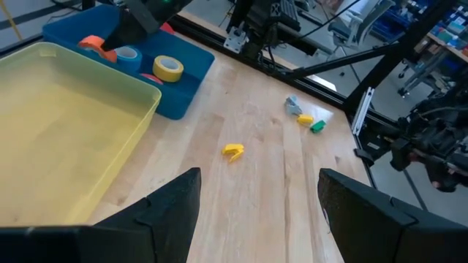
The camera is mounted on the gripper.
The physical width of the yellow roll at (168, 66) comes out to 5.6 centimetres.
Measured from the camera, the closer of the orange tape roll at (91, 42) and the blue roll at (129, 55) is the orange tape roll.
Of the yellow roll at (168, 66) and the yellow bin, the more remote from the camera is the yellow roll.
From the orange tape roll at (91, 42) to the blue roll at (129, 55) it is 8.1 centimetres.
